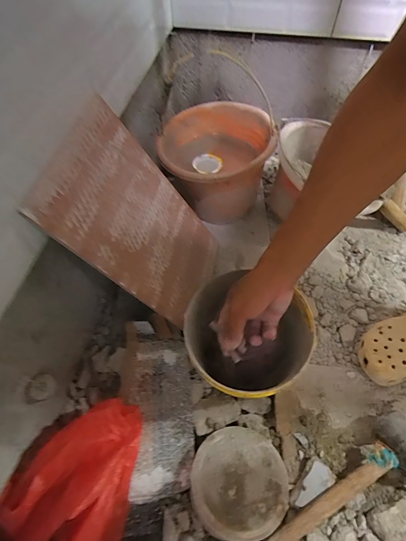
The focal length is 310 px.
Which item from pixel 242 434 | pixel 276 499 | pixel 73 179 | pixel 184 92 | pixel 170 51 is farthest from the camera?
pixel 184 92

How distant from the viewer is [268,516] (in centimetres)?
46.7

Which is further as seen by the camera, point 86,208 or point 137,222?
point 137,222

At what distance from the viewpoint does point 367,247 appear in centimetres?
79.2

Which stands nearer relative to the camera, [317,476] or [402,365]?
[317,476]

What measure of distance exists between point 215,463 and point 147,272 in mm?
332

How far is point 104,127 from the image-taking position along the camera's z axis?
1.620 feet

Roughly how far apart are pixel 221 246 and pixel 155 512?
0.53 meters

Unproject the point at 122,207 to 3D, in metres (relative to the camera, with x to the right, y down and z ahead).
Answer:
(-0.130, -0.103, 0.507)

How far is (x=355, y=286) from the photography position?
730 millimetres

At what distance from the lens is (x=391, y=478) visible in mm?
520

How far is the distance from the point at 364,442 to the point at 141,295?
0.47 metres

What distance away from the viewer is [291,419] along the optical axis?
0.57 meters

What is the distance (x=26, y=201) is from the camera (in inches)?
14.41

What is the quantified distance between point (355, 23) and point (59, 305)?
942 millimetres

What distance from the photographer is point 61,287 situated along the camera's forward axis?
0.53 m

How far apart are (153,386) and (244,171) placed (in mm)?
461

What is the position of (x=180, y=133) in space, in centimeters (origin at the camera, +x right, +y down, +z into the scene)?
(-5.6, -34.4, 78.4)

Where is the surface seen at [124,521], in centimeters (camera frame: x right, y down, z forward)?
(-11.7, 37.4, 46.5)

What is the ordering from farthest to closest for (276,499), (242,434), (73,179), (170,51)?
(170,51)
(242,434)
(276,499)
(73,179)

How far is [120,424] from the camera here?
458 millimetres

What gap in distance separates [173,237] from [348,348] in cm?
43.3

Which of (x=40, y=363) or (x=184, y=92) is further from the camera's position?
(x=184, y=92)
